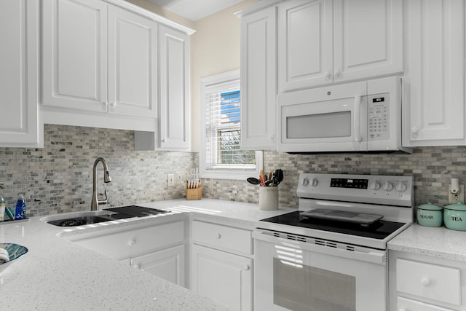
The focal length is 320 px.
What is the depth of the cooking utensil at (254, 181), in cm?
267.8
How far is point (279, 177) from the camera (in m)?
2.588
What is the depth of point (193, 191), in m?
3.195
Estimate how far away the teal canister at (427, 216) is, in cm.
189.5
